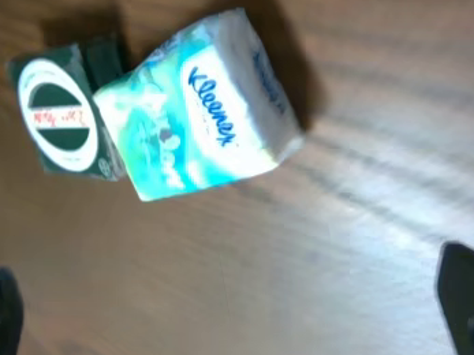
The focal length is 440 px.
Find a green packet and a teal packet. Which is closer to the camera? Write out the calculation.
Green packet: pixel (56, 77), depth: about 19.9 cm
Teal packet: pixel (196, 111), depth: about 15.0 cm
Comparison: 15.0 < 19.9
Closer to the camera: teal packet
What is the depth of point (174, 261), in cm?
24.1
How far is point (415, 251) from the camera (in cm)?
15.5
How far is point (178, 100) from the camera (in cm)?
15.6
